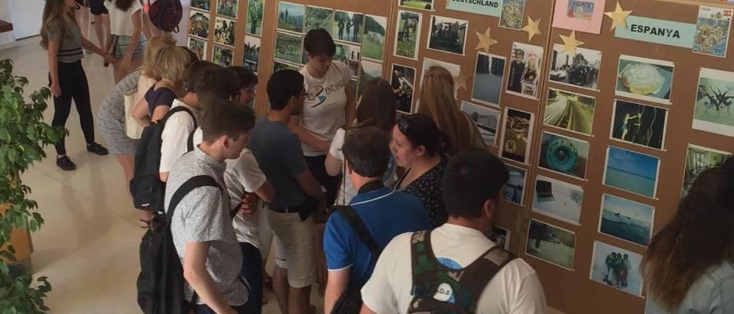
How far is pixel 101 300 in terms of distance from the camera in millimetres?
4008

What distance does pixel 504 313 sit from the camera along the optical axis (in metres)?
1.86

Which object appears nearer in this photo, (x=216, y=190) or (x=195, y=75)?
(x=216, y=190)

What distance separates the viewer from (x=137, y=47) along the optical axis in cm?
698

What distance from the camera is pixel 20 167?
9.77 ft

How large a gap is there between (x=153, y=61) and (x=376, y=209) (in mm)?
2023

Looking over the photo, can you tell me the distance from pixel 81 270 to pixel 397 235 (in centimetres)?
269

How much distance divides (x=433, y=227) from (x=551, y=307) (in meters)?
1.43

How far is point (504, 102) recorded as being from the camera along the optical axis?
379cm

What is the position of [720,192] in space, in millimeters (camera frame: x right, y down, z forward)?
(993, 101, 2037)

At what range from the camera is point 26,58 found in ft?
30.6

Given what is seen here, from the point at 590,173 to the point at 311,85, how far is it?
1533 mm

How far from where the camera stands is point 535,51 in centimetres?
360

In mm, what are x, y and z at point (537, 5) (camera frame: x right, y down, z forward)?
(834, -744, 3559)

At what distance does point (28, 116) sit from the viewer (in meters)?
2.99

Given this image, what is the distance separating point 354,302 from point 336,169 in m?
0.98

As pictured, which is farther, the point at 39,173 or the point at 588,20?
the point at 39,173

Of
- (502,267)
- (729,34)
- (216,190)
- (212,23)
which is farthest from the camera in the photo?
(212,23)

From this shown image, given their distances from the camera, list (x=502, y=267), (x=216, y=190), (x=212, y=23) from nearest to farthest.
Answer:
(x=502, y=267) < (x=216, y=190) < (x=212, y=23)

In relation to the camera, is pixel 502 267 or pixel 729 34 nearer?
pixel 502 267

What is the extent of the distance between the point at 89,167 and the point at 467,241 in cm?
467

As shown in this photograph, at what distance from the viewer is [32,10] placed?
34.3ft

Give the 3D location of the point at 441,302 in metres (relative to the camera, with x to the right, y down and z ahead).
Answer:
(0.19, 0.38, 1.89)
